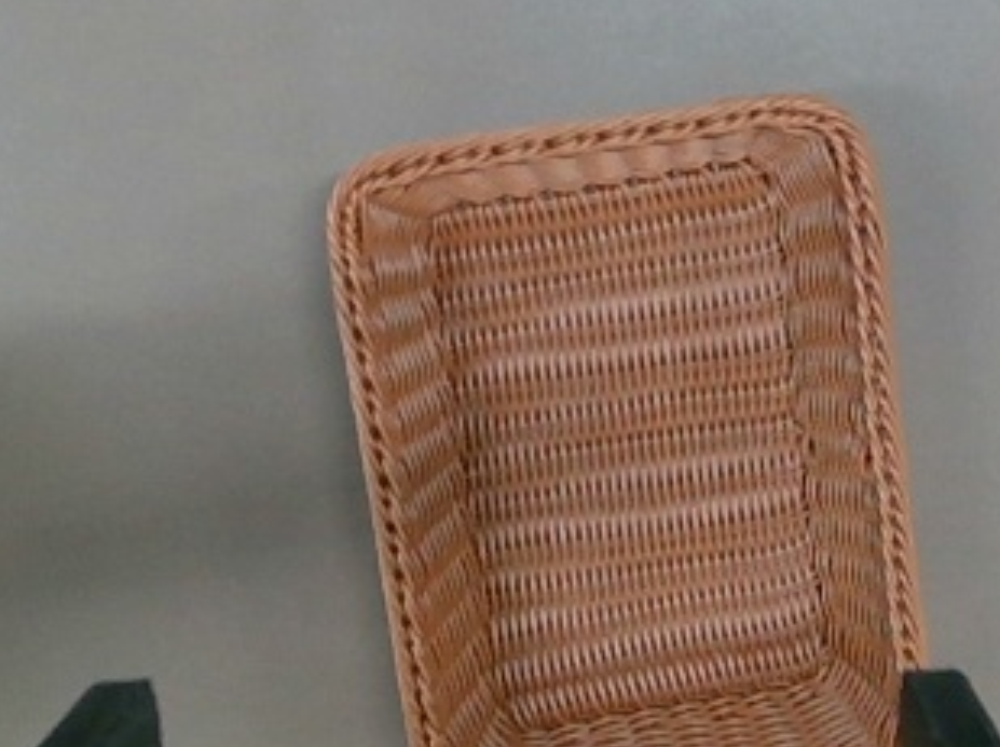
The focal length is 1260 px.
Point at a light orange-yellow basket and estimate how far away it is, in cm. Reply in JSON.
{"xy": [619, 324], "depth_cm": 61.6}
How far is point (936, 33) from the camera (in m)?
0.604
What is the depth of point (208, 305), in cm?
61.6
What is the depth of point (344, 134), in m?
0.607
